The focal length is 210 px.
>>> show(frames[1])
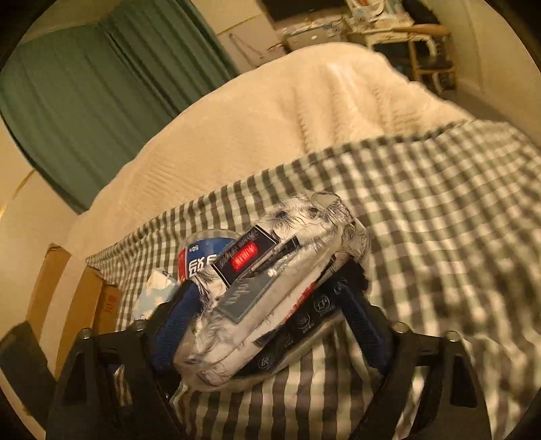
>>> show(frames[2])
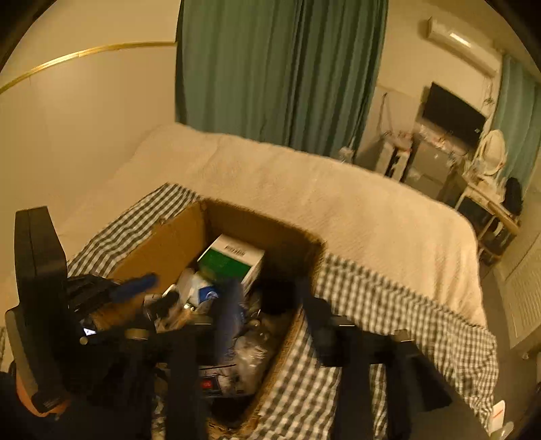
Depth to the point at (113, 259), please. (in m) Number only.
0.305
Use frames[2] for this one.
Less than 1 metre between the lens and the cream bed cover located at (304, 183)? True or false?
True.
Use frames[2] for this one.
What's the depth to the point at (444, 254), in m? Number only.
0.408
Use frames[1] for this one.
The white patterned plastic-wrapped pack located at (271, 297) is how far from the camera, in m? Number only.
0.086
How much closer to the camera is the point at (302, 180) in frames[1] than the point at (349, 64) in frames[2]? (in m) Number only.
1.295
